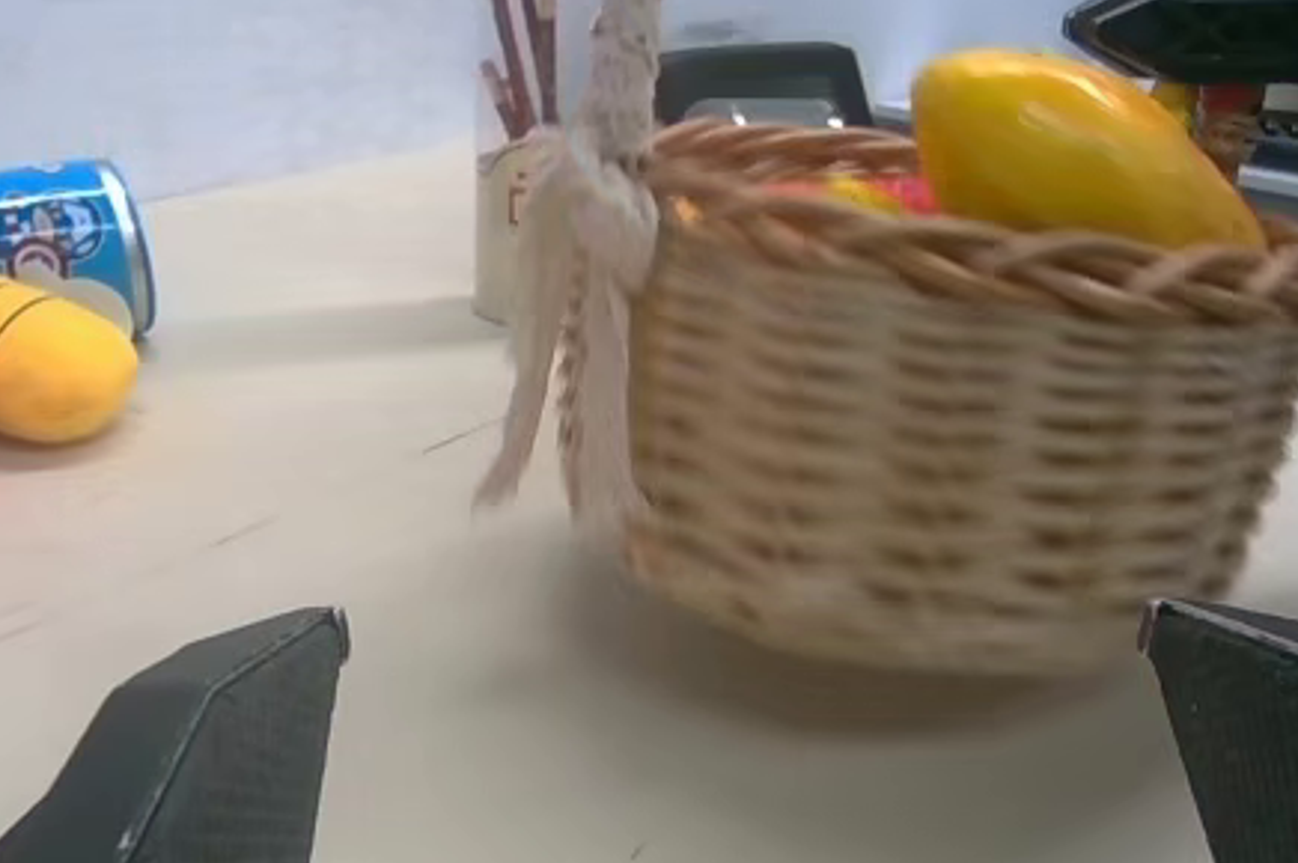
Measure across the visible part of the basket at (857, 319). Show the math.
True size ≈ 18.4 cm
Opposite edges: (549, 147), (1247, 537)
Size in pixels = √((1247 − 549)² + (537 − 147)²) = 800 px
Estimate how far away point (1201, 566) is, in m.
0.27
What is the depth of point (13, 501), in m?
0.38
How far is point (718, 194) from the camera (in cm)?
24.8
